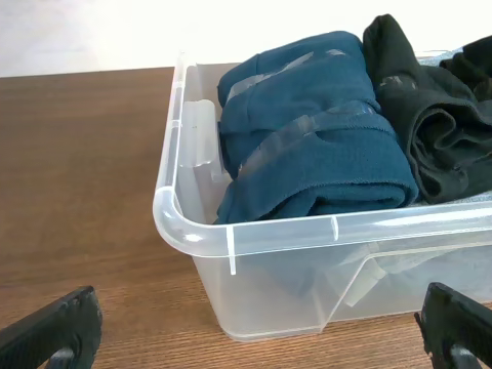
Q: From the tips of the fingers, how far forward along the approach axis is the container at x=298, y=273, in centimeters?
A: 6.4cm.
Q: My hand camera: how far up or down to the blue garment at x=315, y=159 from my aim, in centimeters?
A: Up by 0.3cm.
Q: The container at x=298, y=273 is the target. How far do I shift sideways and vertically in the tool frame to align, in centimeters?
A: Right by 1.8cm and down by 4.4cm.
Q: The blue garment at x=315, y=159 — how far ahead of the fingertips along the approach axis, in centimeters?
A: 10.3cm.
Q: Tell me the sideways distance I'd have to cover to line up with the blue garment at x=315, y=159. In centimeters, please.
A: Right by 2.8cm.
